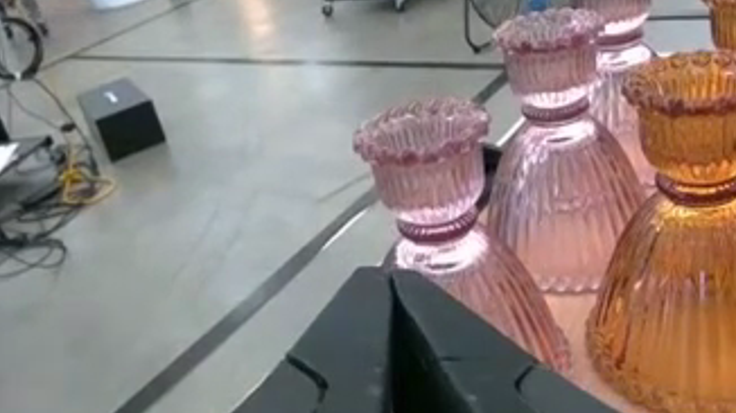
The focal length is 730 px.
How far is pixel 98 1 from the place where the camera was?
218.73 inches

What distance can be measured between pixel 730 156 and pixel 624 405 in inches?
3.33

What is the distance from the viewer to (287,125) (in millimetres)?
2981

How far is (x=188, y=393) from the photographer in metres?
1.73

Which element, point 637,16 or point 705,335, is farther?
point 637,16

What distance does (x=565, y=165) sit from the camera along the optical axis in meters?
0.27

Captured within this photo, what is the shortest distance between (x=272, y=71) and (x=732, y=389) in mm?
3506

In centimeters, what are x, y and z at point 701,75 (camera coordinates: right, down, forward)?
(9.1, -3.6, 20.4)

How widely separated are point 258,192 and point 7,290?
87.4 cm

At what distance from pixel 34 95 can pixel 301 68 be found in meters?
1.50

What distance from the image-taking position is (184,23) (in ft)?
15.56

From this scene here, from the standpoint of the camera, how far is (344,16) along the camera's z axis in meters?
4.07

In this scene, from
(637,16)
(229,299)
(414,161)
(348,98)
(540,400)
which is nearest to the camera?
(540,400)

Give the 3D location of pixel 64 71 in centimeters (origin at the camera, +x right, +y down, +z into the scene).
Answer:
(-185.9, -82.8, 432.2)

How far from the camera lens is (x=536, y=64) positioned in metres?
0.25

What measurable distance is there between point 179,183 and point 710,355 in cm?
264.1

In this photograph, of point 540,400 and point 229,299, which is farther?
point 229,299

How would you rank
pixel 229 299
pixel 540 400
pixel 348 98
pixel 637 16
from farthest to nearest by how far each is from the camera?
1. pixel 348 98
2. pixel 229 299
3. pixel 637 16
4. pixel 540 400

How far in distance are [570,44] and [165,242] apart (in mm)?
2239

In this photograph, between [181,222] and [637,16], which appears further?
[181,222]

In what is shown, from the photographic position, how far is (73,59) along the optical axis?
14.774 feet

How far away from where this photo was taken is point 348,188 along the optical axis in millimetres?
2432

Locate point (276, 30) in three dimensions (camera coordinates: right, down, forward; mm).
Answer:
(-530, -1014, 4141)
